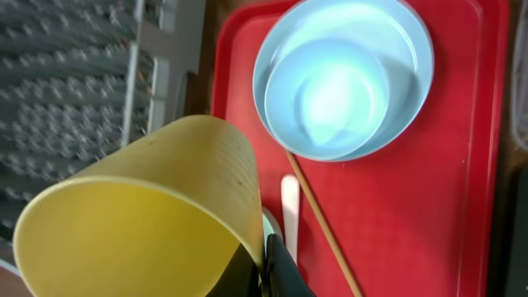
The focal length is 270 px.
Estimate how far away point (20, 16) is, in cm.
44.9
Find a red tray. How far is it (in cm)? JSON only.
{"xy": [406, 197], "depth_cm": 26.7}
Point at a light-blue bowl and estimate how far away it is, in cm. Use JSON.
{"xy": [327, 89], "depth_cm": 30.1}
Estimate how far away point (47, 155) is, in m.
0.491
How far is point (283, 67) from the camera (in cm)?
28.1
